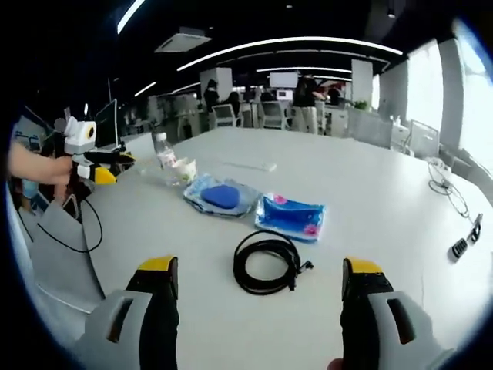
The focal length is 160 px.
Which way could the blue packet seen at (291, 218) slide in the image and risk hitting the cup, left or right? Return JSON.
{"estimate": "left"}
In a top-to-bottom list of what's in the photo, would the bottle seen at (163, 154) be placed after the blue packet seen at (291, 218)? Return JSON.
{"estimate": "no"}
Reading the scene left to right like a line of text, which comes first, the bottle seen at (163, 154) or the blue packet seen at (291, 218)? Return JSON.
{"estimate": "the bottle"}
